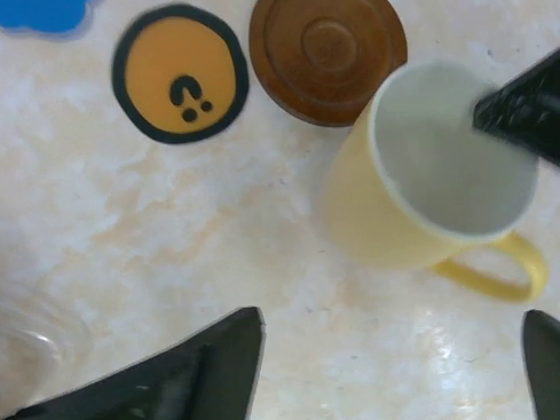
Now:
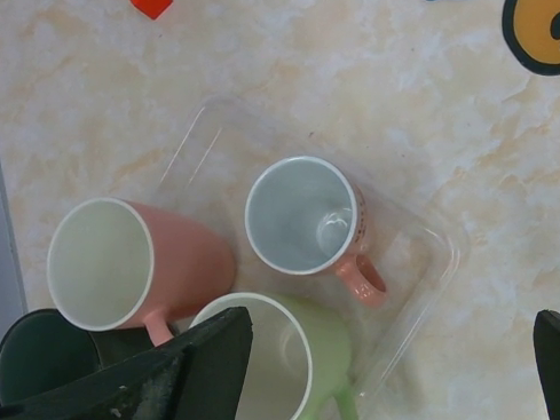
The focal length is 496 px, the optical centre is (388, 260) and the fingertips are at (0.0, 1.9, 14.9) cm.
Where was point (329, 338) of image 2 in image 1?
out of view
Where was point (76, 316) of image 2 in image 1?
out of view
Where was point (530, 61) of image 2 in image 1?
[149, 127]
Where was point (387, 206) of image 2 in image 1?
out of view
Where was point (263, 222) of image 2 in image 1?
out of view
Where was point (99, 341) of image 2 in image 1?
out of view
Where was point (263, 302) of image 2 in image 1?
out of view
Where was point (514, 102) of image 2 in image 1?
[133, 172]
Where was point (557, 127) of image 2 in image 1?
[183, 202]
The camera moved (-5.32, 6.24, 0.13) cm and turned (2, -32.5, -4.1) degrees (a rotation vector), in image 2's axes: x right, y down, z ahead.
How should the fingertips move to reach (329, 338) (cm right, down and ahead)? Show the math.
Same point in image 1: out of view, so can't triangulate
Depth by eye: about 30.1 cm
Right of the camera = (x - centre x) * depth / focal length = (329 - 388) * 30.1 / 496 = -3.6 cm
Down from the camera = (y - centre y) * depth / focal length = (338 - 260) * 30.1 / 496 = 4.7 cm
Offset = (right, down, depth) - fingertips = (-3.6, 4.7, 30.1) - (0.0, 1.9, 14.9) = (-3.6, 2.8, 15.2) cm
Between the fingers? no
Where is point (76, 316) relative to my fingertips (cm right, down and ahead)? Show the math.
Same point in image 1: out of view, so can't triangulate
Depth by eye: about 30.1 cm
Right of the camera: about -19.2 cm
Down from the camera: about 3.5 cm
Offset = (right, down, depth) - fingertips = (-19.2, 3.5, 30.1) - (0.0, 1.9, 14.9) = (-19.2, 1.6, 15.2) cm
Between the fingers? no
